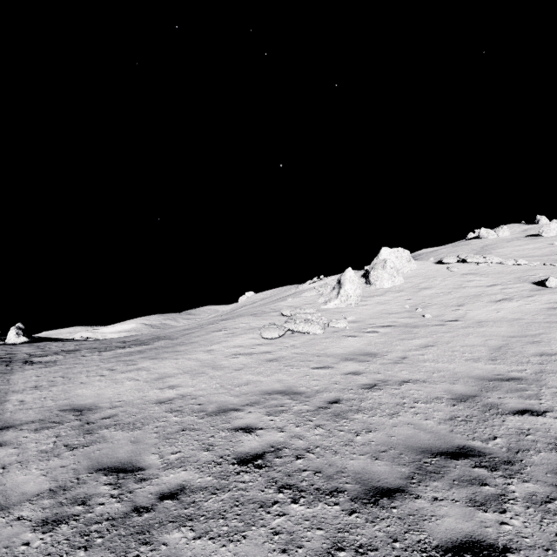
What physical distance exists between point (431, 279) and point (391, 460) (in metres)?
18.5

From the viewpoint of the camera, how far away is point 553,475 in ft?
13.0

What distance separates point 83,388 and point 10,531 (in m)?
6.77

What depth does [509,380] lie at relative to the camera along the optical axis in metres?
7.34

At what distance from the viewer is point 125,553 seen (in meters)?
3.29

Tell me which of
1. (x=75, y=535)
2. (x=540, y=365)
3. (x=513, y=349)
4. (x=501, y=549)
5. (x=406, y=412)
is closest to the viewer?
(x=501, y=549)

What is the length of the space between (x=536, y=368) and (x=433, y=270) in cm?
1572

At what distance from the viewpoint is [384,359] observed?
988 cm

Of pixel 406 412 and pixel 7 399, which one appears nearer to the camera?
pixel 406 412

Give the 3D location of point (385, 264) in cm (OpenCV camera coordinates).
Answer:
(797, -107, 2081)

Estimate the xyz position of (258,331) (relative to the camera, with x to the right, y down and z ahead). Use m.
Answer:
(-0.99, 2.65, 14.02)

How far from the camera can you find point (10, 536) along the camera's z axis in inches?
145

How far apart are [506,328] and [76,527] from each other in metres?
14.2

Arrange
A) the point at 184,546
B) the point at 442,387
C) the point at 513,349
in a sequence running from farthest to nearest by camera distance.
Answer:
1. the point at 513,349
2. the point at 442,387
3. the point at 184,546

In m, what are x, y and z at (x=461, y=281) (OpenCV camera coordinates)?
(12.42, 0.21, 18.88)

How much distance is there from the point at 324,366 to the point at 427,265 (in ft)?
61.3

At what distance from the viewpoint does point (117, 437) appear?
242 inches

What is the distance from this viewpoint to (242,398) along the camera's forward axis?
7.71 meters

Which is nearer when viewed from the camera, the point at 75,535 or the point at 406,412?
the point at 75,535

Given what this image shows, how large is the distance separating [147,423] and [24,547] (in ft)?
10.6

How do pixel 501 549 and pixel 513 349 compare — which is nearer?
pixel 501 549

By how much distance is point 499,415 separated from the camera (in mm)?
5754

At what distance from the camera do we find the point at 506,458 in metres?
4.45
